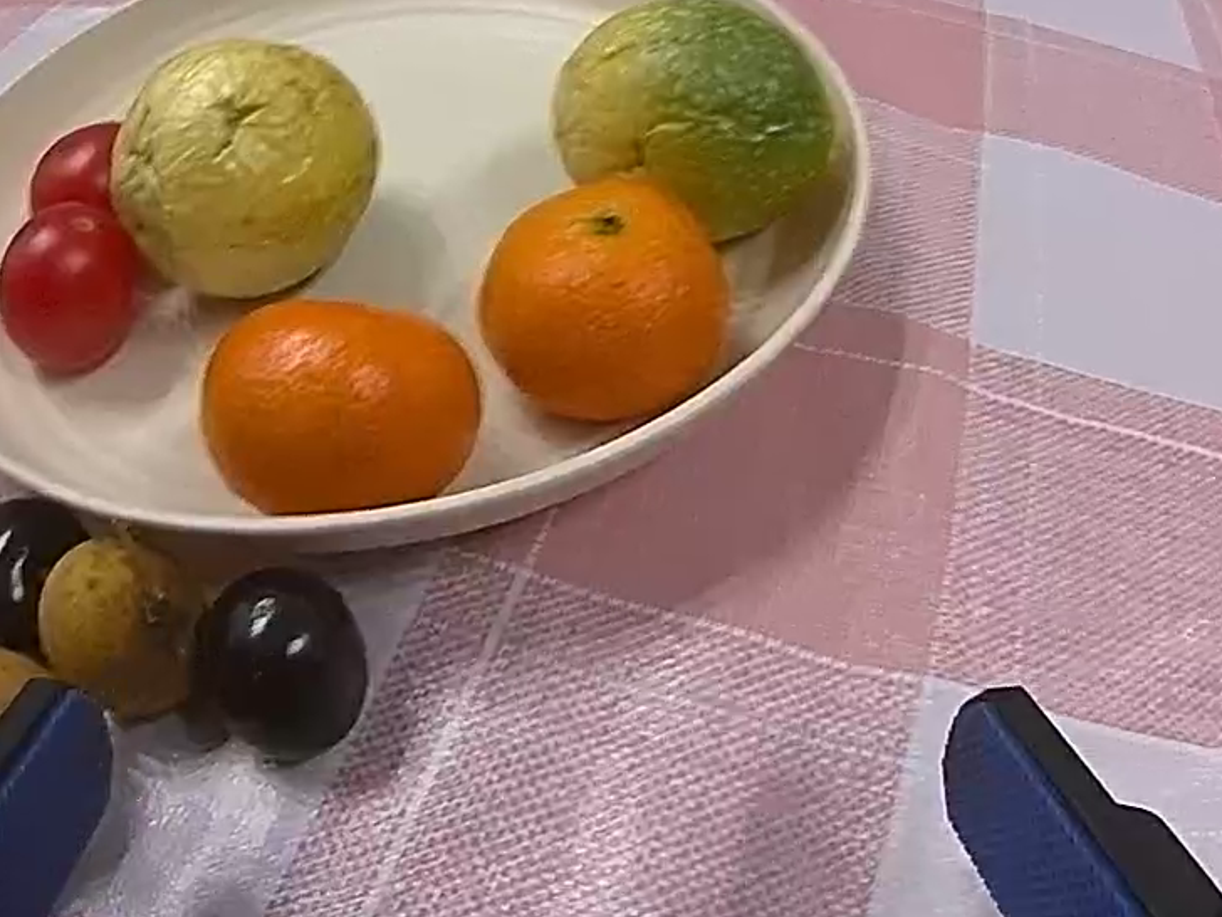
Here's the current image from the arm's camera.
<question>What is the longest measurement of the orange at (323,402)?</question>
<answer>Around 0.039 m.</answer>
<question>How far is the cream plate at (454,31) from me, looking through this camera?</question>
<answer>Around 0.256 m.</answer>
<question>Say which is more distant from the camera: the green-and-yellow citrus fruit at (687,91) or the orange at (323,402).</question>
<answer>The green-and-yellow citrus fruit.</answer>
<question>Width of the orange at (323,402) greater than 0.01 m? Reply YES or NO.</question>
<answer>YES.</answer>
